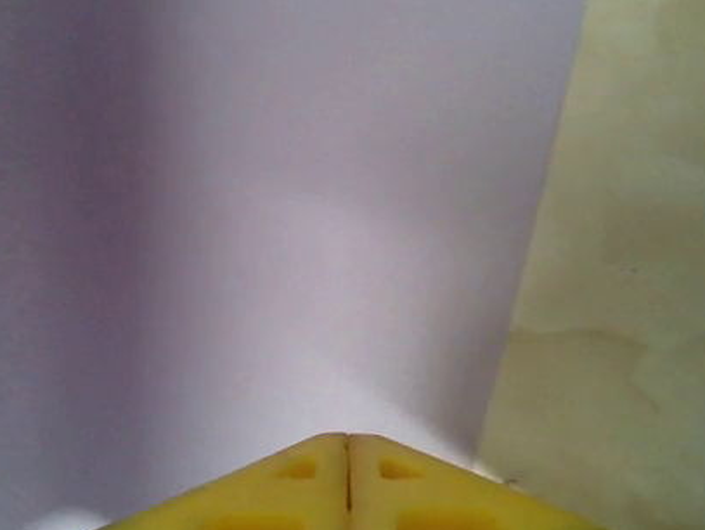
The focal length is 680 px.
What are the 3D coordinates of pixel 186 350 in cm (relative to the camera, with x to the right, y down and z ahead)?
(-3.3, 1.7, 13.8)

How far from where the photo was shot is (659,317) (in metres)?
0.079

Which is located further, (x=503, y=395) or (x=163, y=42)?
(x=163, y=42)

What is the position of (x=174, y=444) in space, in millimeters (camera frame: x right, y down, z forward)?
(-38, 38, 149)

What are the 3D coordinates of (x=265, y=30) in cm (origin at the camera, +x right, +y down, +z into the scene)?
(-1.4, -3.7, 10.4)

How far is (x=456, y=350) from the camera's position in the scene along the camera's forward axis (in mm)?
98

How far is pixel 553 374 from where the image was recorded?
0.090 metres

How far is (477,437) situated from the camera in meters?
0.100

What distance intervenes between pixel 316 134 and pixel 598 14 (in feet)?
0.147

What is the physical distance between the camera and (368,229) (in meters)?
0.102

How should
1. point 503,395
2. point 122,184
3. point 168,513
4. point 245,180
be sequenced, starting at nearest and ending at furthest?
point 168,513 < point 503,395 < point 245,180 < point 122,184

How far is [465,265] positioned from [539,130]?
0.070 feet

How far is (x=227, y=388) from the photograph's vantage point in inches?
5.23

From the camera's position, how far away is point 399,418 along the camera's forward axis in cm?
10.8

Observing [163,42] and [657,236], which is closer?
[657,236]

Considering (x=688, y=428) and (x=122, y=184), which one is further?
(x=122, y=184)

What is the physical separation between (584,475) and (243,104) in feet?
0.246

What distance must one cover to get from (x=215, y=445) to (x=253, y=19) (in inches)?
3.30

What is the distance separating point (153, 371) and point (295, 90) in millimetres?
75

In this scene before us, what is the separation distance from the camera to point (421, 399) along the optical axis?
0.341ft

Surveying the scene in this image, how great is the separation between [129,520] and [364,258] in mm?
49

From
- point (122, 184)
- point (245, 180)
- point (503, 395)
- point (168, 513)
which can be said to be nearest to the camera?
point (168, 513)

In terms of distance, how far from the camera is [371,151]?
0.321ft
